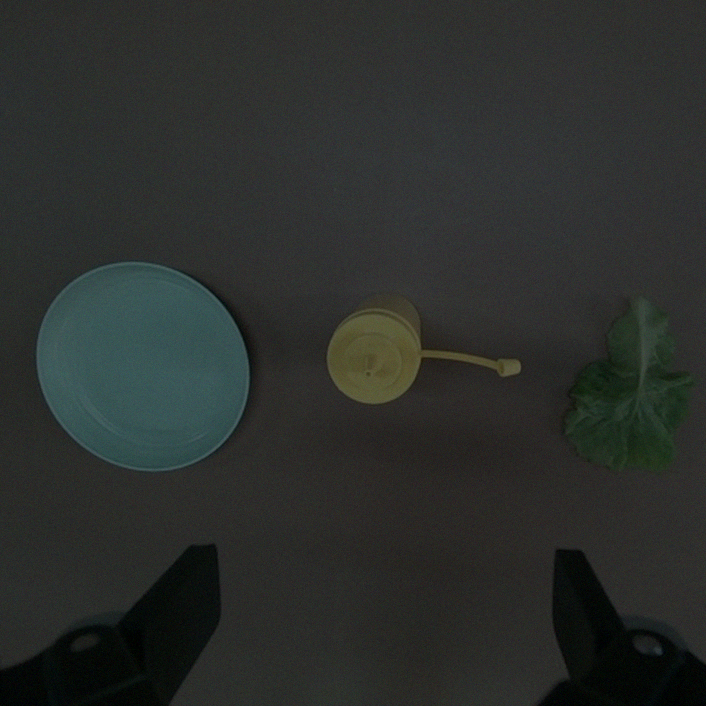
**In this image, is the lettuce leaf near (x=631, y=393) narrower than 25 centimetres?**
yes

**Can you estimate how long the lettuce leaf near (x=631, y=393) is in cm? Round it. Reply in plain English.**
I'd say 16 centimetres.

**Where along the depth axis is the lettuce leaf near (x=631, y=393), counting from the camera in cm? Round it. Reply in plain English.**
Roughly 53 centimetres.

